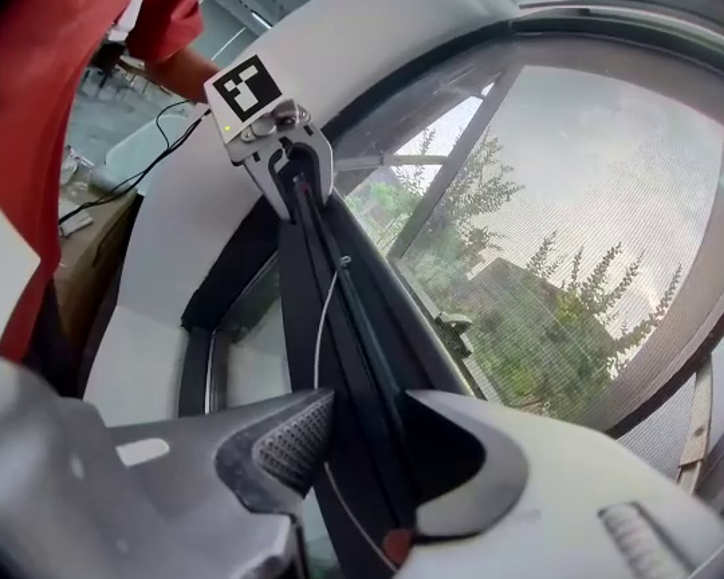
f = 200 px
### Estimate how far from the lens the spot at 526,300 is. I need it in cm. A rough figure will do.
34cm

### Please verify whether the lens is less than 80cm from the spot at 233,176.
Yes

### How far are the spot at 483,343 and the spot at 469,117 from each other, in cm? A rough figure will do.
59cm

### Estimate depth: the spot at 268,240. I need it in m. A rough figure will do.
0.53m

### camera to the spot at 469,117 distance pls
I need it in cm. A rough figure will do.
42cm

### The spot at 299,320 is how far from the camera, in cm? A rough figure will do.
15cm

